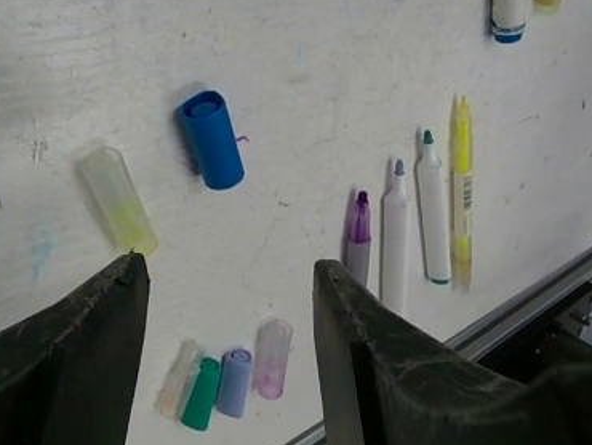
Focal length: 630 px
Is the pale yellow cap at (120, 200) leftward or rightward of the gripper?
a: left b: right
a
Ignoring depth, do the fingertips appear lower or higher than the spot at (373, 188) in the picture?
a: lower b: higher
a
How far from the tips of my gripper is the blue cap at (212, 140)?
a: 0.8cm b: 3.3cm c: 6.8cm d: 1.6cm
c
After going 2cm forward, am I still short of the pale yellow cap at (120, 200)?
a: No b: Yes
b
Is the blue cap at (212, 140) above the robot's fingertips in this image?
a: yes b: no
a
